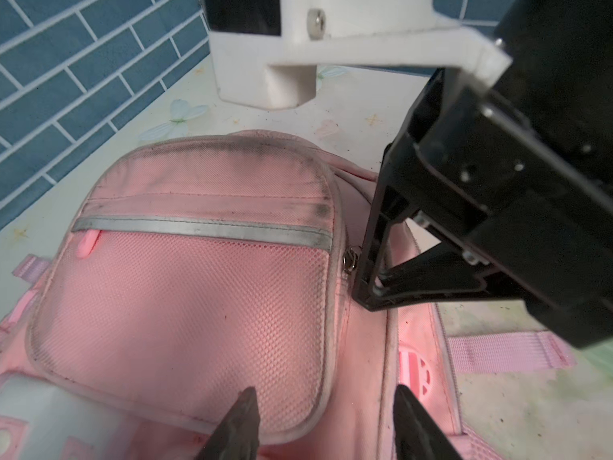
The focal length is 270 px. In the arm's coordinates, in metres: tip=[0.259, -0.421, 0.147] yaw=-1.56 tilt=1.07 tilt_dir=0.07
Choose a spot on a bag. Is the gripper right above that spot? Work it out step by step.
Bag: at (191, 300)
Where the gripper would land: (329, 405)
Gap right in the picture ~ -0.076 m
Gap up in the picture ~ 0.050 m
Picture right, in the arm's axes = (cos(yaw), sin(yaw)) = (cos(-1.56), sin(-1.56)) = (0.011, -1.000)
Picture up, in the arm's axes = (-sin(yaw), cos(yaw)) = (1.000, 0.011)
Move = gap right * picture right + gap up * picture up = -0.076 * (0.011, -1.000) + 0.050 * (1.000, 0.011) = (0.049, 0.077) m
Target = tip + move = (0.259, -0.421) + (0.049, 0.077) = (0.308, -0.344) m
Distance to move = sqrt(0.049**2 + 0.077**2) = 0.091 m
Lined up (within 0.02 m)? 0.091 >= 0.02, so no
